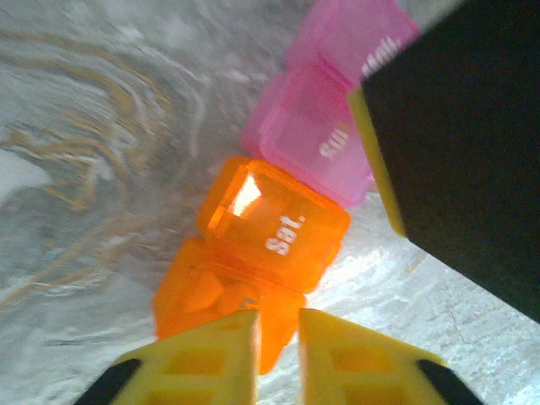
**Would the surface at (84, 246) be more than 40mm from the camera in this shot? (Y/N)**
Y

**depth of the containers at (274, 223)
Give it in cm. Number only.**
9.2

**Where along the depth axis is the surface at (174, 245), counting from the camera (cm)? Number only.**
11.0

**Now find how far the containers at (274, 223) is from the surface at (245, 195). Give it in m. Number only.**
0.011

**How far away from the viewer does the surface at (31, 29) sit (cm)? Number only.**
9.4

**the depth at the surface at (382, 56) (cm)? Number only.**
9.3

